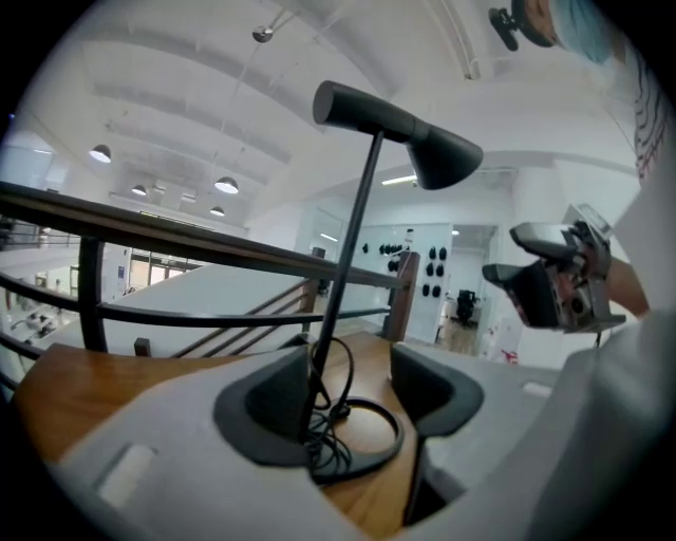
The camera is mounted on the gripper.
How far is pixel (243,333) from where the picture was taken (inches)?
63.1 in
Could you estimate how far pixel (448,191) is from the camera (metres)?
2.838 m
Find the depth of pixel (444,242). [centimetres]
299.3 cm
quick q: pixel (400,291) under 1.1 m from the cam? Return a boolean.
false
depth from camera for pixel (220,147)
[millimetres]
2731 mm
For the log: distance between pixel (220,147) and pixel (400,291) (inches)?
195.7 in
